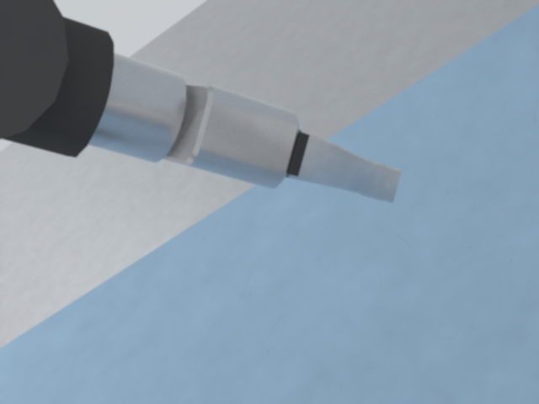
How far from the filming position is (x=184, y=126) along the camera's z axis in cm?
47.6

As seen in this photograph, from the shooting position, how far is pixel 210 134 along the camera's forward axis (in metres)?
0.46

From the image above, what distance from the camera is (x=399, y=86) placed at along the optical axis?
2.54 meters

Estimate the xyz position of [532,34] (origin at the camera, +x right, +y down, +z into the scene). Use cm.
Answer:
(22.7, -14.4, 81.0)

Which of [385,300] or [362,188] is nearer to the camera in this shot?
[362,188]

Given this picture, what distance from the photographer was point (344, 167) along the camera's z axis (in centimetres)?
51.9

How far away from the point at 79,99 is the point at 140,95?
1.33 inches

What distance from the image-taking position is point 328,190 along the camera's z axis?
0.84m

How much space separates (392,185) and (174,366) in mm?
310

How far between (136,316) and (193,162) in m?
0.46

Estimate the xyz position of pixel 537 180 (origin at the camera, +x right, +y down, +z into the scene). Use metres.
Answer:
(0.186, -0.015, 0.651)

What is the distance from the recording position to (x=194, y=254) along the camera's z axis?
915 millimetres

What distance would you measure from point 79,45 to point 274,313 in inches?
13.93

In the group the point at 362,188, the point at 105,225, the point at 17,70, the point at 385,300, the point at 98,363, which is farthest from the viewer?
the point at 105,225

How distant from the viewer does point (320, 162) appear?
0.50 meters

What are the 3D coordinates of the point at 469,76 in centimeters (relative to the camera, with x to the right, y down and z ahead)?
(17.6, -11.1, 82.7)

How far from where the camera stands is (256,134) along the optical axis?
0.47 meters

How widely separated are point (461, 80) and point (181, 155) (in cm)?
42.8

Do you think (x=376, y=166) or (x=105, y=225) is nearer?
(x=376, y=166)

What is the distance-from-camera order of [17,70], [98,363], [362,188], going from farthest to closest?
[98,363] → [362,188] → [17,70]

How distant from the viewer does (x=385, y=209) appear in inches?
29.56

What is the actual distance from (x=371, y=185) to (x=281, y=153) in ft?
0.28
